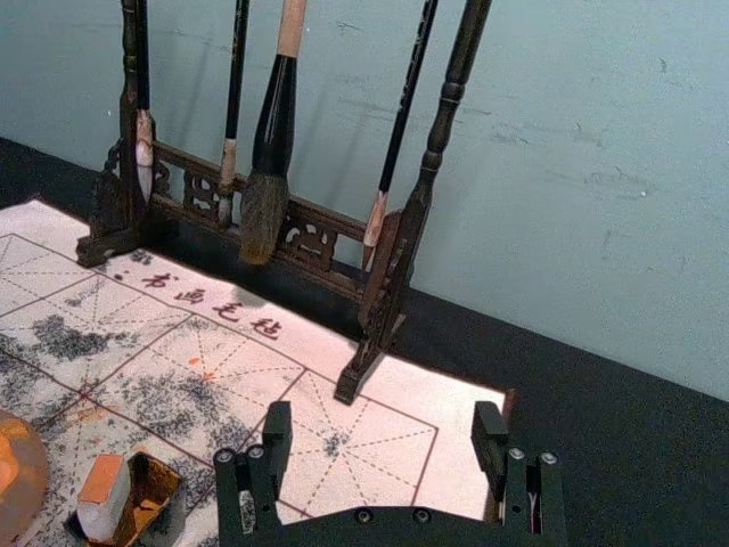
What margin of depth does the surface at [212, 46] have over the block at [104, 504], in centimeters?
29
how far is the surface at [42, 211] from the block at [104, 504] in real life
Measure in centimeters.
39
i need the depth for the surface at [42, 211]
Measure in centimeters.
44
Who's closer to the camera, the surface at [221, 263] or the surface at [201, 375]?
surface at [201, 375]
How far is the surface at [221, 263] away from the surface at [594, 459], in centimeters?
34
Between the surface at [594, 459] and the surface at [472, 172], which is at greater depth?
surface at [472, 172]
